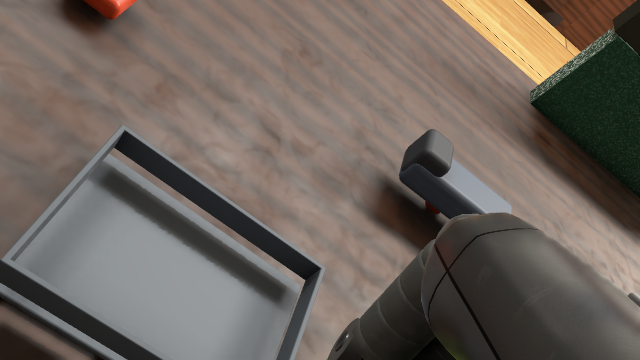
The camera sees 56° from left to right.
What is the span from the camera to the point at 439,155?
0.57 metres

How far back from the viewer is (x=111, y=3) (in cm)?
48.4

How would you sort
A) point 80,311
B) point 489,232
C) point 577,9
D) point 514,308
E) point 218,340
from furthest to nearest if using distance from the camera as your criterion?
point 577,9, point 218,340, point 80,311, point 489,232, point 514,308

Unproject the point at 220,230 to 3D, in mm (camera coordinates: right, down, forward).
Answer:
(-76, 38, 455)

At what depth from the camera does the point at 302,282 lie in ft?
1.58

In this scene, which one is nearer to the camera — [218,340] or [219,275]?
[218,340]

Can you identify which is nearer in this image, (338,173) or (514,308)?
(514,308)

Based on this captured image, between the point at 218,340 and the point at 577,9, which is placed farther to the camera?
the point at 577,9

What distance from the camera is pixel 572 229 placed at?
808mm

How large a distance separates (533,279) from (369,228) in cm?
46.0

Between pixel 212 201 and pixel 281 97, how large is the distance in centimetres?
19.2

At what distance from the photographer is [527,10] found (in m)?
3.71

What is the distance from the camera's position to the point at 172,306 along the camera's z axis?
0.40 meters

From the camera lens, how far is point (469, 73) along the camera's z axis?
88.4 cm

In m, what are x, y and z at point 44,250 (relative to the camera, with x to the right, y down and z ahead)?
(-0.169, 0.043, 0.368)

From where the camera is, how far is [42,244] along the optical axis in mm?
369

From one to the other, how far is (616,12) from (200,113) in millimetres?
3831

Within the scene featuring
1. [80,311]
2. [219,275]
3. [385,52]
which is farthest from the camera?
[385,52]

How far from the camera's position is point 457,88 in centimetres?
83.4

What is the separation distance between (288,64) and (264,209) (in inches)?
7.72

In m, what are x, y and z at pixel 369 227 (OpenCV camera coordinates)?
(0.047, 0.045, 0.566)

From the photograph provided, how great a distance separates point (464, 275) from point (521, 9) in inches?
152.49

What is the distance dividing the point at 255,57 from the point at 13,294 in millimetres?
340
